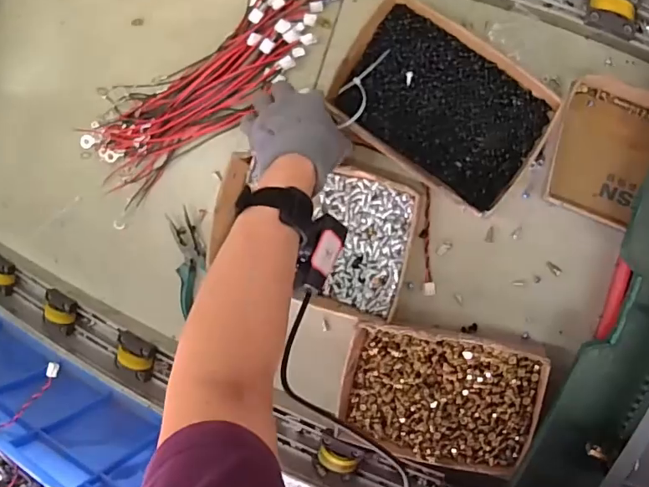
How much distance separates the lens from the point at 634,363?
42.1cm

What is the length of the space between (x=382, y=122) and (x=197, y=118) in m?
0.230

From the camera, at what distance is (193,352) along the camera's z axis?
0.320 metres

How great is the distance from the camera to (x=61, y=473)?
0.427m

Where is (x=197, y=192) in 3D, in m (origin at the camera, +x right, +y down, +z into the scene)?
(-0.158, -0.064, 0.625)

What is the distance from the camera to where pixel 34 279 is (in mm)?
727

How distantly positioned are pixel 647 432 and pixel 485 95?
1.179 feet

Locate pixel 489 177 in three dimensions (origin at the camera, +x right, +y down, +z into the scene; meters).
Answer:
(0.170, -0.067, 0.507)

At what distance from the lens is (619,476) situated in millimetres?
371

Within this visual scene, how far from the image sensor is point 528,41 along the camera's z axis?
0.478 meters

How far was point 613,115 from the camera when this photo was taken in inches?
18.47

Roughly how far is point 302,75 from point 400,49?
0.121m

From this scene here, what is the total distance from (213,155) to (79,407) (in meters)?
0.353

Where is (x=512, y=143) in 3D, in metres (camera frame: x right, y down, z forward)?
(0.191, -0.102, 0.493)

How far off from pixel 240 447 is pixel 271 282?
141 millimetres

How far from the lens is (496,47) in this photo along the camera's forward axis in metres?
0.491

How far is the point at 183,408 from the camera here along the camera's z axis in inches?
11.38
